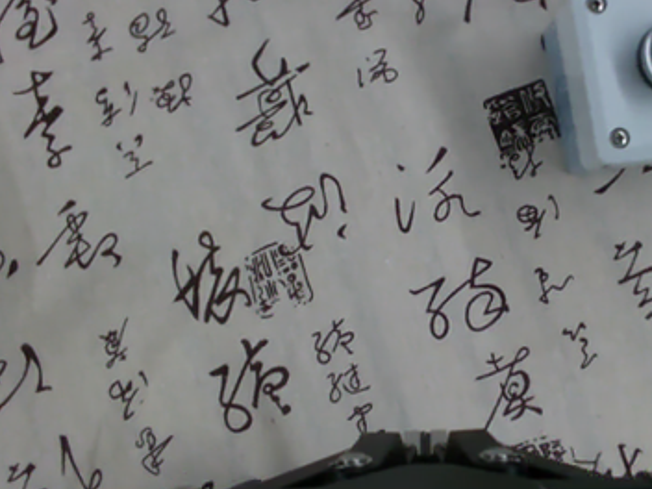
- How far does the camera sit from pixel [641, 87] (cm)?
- Around 31.2 cm.
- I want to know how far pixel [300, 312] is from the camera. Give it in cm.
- 39.7 cm, roughly.
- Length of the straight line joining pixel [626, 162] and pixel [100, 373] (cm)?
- Best guess: 25.7 cm.
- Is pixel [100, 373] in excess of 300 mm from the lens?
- yep
